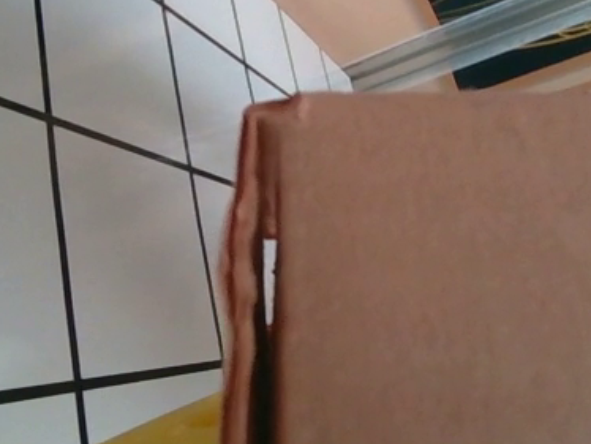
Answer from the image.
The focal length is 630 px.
camera range to point 98,296 (centimetres):
23
point 193,117 depth estimate (centimetres):
34
point 163,209 z distance from camera (centimetres):
29
